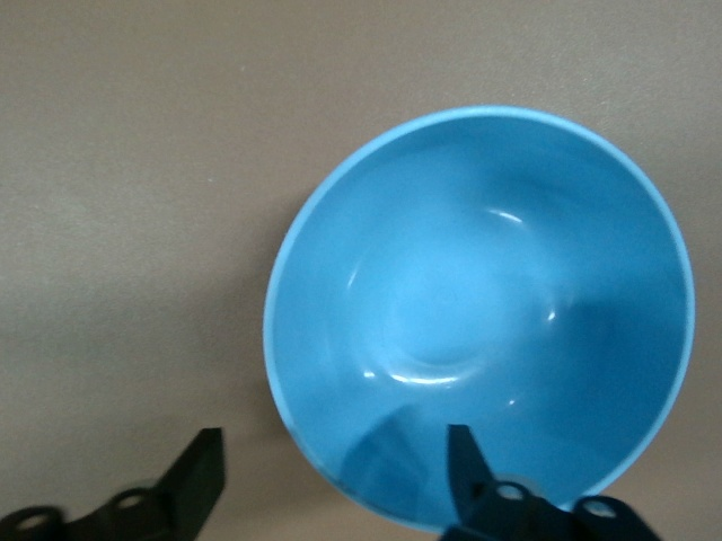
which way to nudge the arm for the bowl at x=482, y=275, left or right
right
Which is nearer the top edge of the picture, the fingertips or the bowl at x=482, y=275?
The bowl at x=482, y=275.
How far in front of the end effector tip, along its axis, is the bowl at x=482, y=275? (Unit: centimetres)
Approximately 1.4 centimetres.
